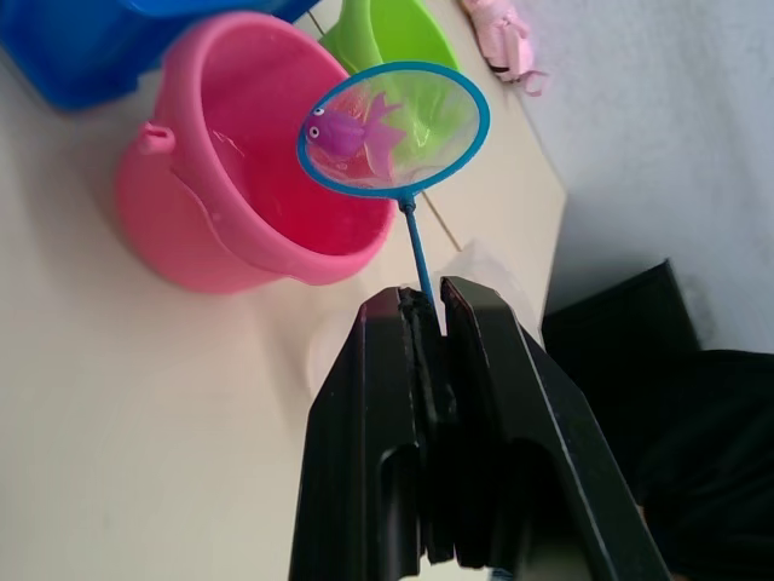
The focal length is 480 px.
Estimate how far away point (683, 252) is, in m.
0.84
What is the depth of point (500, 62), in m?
0.64
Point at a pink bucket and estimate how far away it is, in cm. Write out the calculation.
Location: (221, 211)
Opposite edges: (191, 30), (281, 278)
Size in the image = √((281 − 191)² + (278 − 30)²) = 264 px
Actual size ≈ 9.5 cm
Depth = focal length × actual size / size in the image = 480 × 9.5 / 264 = 17.3 cm
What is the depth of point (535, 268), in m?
0.57
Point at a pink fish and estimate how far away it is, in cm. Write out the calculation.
Location: (340, 133)
Opposite edges: (321, 107), (398, 142)
Size in the image = √((398 − 321)² + (142 − 107)²) = 85 px
Actual size ≈ 3.4 cm
Depth = focal length × actual size / size in the image = 480 × 3.4 / 85 = 19.2 cm
